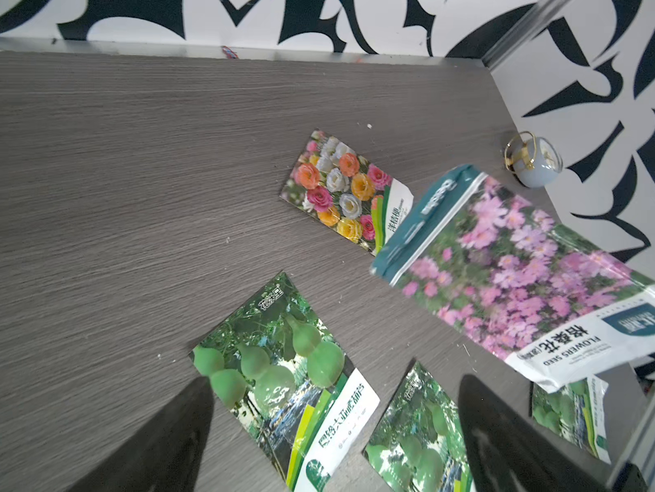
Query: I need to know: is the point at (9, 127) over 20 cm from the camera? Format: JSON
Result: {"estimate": true}
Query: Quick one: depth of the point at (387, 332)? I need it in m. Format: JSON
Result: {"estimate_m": 0.333}
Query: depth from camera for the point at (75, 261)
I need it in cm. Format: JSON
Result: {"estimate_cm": 23.1}
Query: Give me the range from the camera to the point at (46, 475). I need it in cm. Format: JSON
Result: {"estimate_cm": 19.7}
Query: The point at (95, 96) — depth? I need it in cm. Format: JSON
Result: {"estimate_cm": 27.1}
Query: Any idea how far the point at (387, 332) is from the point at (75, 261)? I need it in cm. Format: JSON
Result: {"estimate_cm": 31.2}
